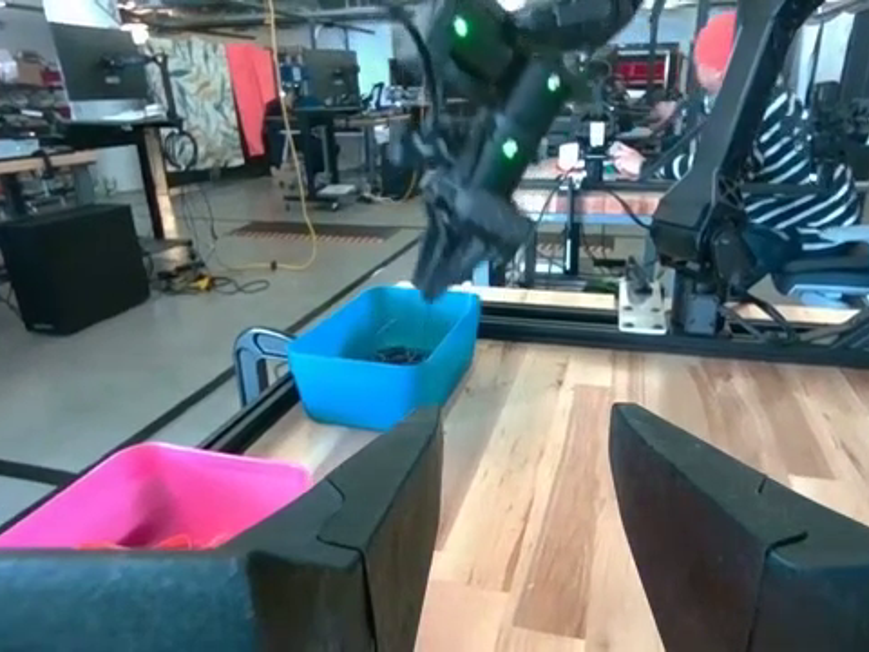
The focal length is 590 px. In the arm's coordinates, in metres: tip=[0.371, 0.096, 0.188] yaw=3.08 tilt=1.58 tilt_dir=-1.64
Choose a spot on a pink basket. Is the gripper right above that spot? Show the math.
Pink basket: at (163, 491)
Going straight down, the gripper lands: below the picture
Offset right in the picture ≈ -0.207 m
Offset up in the picture ≈ 0.204 m
Picture right, in the arm's axes = (cos(yaw), sin(yaw)) = (cos(3.08), sin(3.08)) = (-0.998, 0.062)
Picture up, in the arm's axes = (-sin(yaw), cos(yaw)) = (-0.062, -0.998)
Move = offset right × picture right + offset up × picture up = -0.207 × (-0.998, 0.062) + 0.204 × (-0.062, -0.998) = (0.194, -0.216) m
Goal = tip + move = (0.371, 0.096) + (0.194, -0.216) = (0.565, -0.120) m
Distance to move = √(0.194² + (-0.216)²) = 0.290 m
Lined up (within 0.02 m)? 0.290 ≥ 0.02, so no
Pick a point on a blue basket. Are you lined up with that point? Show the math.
Blue basket: at (361, 392)
Going straight down, the gripper lands: below the picture
Offset right in the picture ≈ -0.110 m
Offset up in the picture ≈ 0.332 m
Picture right, in the arm's axes = (cos(yaw), sin(yaw)) = (cos(3.08), sin(3.08)) = (-0.998, 0.062)
Picture up, in the arm's axes = (-sin(yaw), cos(yaw)) = (-0.062, -0.998)
Move = offset right × picture right + offset up × picture up = -0.110 × (-0.998, 0.062) + 0.332 × (-0.062, -0.998) = (0.089, -0.338) m
Goal = tip + move = (0.371, 0.096) + (0.089, -0.338) = (0.460, -0.242) m
Distance to move = √(0.089² + (-0.338)²) = 0.350 m
Lined up (within 0.02 m)? 0.350 ≥ 0.02, so no
